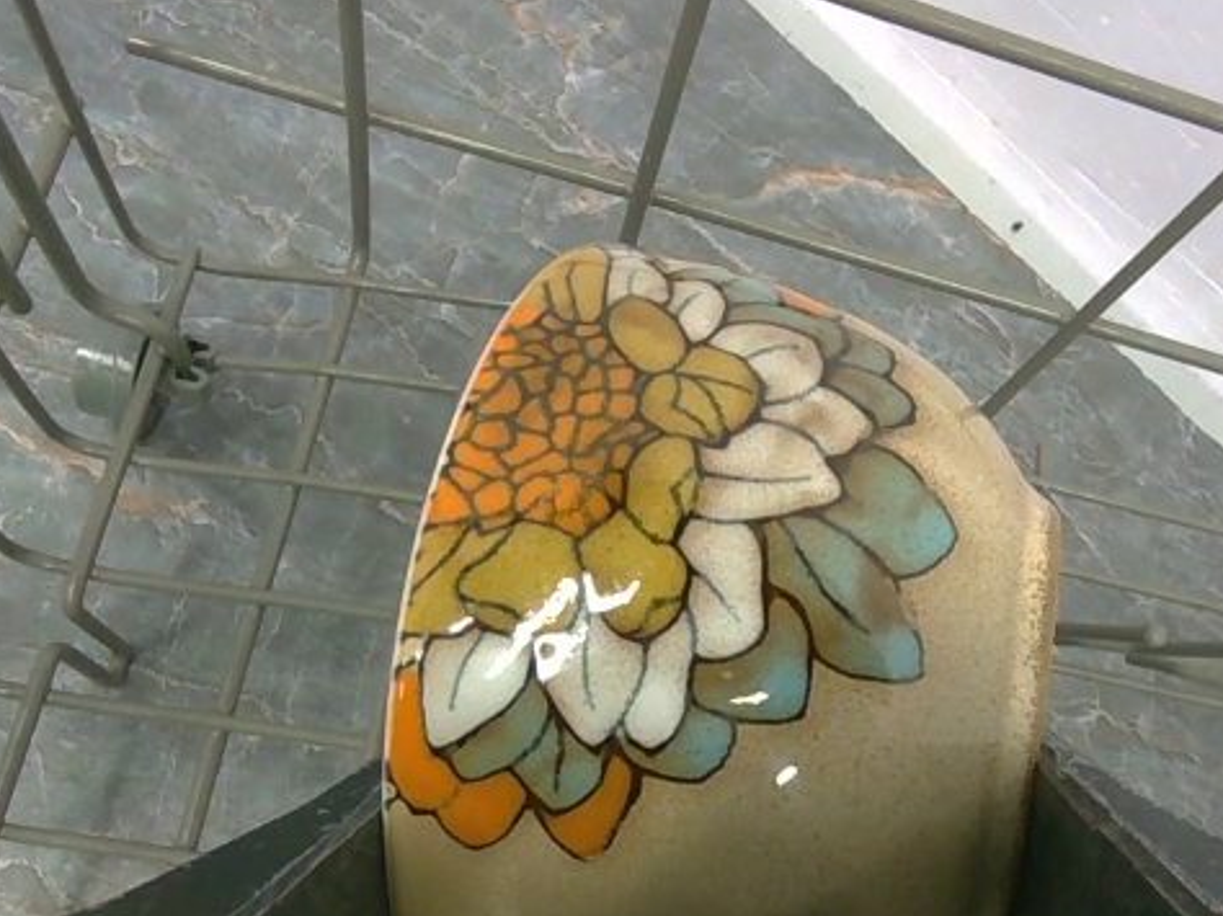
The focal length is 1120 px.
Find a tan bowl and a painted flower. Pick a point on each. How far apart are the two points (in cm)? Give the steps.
Tan bowl: at (713, 718), depth ≈ 10.4 cm
Painted flower: at (682, 525), depth ≈ 10.9 cm
Gap in the image plane ≈ 1.9 cm
Depth gap = 10.9 − 10.4 = 0.5 cm
Total distance = √(gap in the image plane² + depth gap²) = √(1.9² + 0.5²) = 2.0 cm
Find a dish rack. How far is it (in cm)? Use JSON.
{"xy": [143, 357], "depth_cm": 26.7}
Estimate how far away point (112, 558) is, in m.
0.29
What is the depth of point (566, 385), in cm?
11.5
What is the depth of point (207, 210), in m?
0.32
